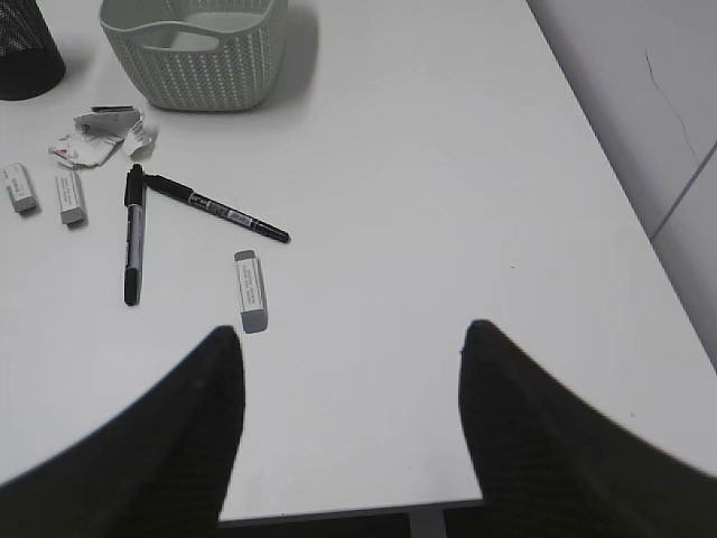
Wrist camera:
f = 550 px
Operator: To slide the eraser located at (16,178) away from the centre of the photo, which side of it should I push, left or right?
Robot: right
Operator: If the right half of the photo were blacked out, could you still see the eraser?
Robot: yes
